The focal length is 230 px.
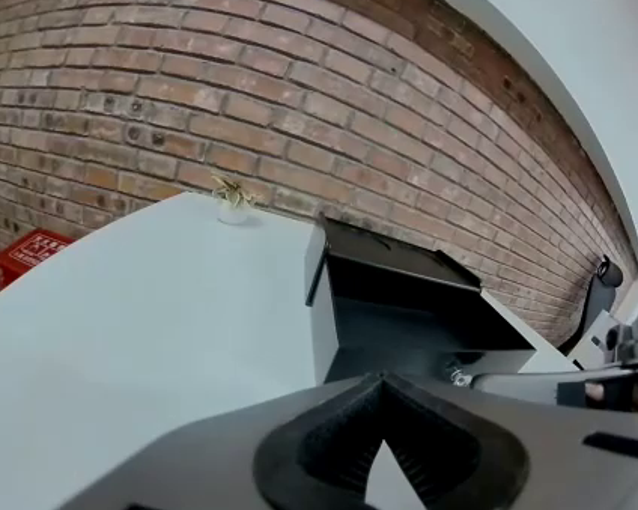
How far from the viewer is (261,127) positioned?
48.6 centimetres

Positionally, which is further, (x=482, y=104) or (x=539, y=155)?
(x=539, y=155)

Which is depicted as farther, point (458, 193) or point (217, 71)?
point (458, 193)

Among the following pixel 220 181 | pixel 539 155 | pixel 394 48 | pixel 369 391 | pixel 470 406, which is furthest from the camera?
pixel 539 155

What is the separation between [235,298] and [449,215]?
2.021ft

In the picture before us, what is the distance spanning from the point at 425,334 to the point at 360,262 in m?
0.132

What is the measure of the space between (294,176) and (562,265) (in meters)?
1.298

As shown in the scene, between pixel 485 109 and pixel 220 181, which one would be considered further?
pixel 485 109

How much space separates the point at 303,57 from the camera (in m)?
0.427

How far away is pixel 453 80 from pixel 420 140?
20.2 centimetres

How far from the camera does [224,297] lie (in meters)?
0.234

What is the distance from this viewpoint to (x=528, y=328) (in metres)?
0.346

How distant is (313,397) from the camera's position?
0.080m

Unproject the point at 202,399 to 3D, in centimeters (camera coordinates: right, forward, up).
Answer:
(-8.0, 13.2, -9.2)

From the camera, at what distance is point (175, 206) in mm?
411

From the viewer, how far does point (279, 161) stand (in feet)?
1.698

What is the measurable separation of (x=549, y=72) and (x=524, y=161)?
304mm

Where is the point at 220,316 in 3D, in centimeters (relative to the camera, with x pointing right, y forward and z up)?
(-9.2, 20.7, -5.6)

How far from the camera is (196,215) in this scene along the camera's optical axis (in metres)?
0.403

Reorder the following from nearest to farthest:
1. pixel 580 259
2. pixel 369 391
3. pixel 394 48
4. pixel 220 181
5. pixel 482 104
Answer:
pixel 369 391, pixel 220 181, pixel 394 48, pixel 482 104, pixel 580 259

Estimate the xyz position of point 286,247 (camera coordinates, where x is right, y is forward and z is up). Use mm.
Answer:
(-55, 394, 13)

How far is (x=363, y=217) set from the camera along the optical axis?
1.914 ft

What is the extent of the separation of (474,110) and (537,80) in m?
0.255
